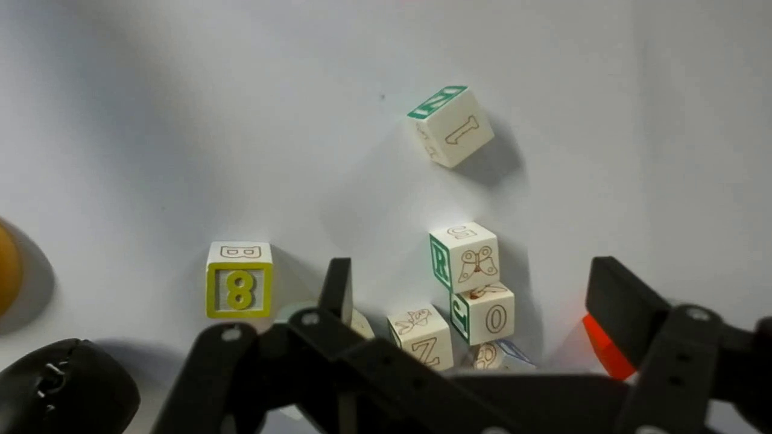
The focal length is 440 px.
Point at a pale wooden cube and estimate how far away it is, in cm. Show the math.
Position in the image: (449, 124)
Opposite edges: (430, 97), (471, 153)
Span in pixels = sqrt((471 - 430)^2 + (153 - 97)^2) = 69 px
Real span: about 3.8 cm
Distance from the camera = focal length * real span / span in pixels = 440 * 3.8 / 69 = 24.2 cm
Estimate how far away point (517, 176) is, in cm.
27.9
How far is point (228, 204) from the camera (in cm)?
23.4
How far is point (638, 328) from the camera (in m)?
0.129
